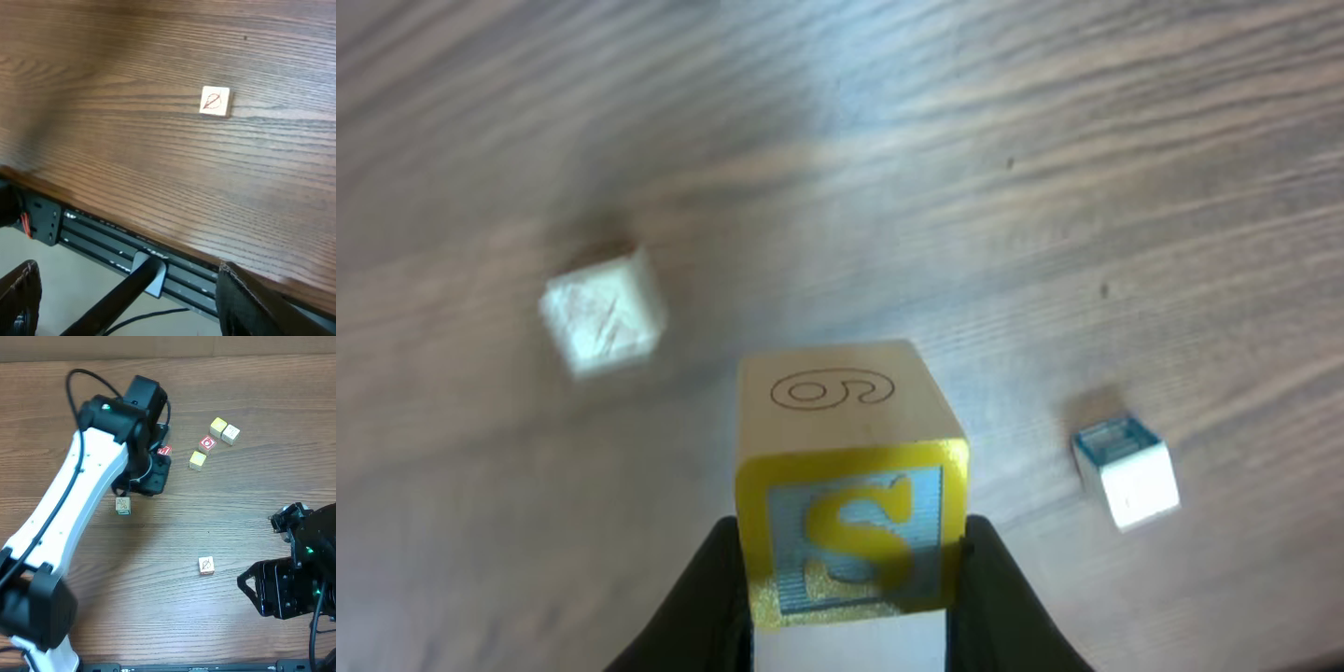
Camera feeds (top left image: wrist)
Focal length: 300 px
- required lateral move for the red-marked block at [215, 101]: Right
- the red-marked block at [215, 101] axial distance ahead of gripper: 26.6 cm
